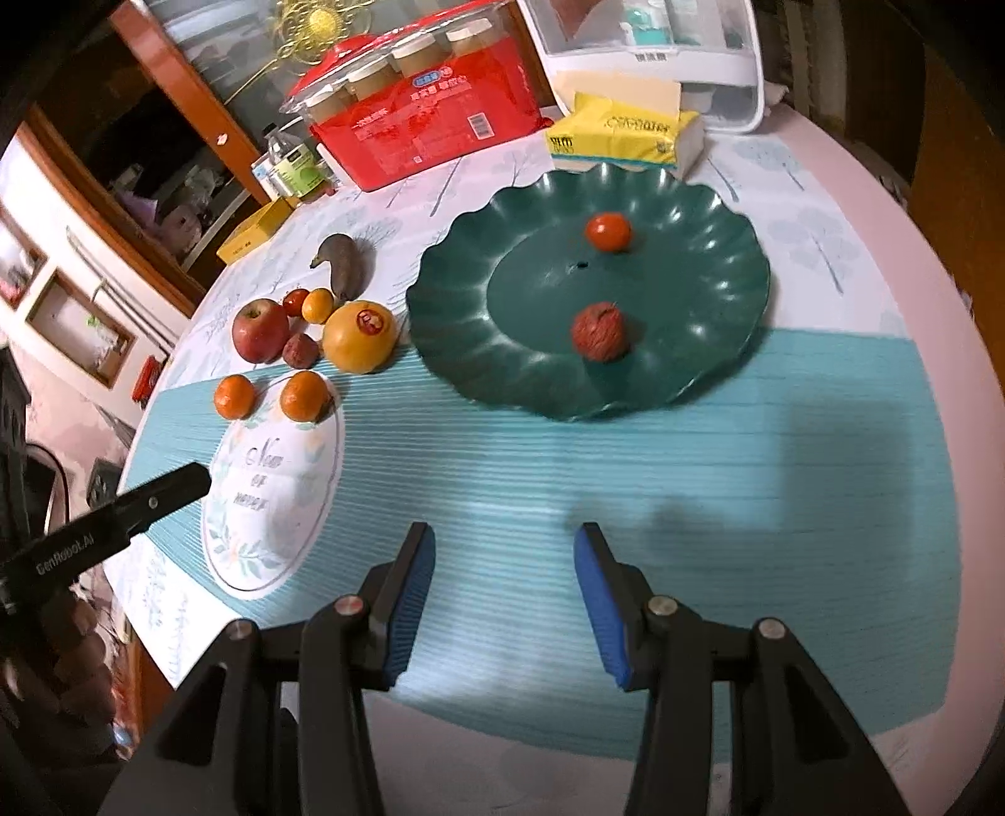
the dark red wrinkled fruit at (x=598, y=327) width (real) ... 27 millimetres
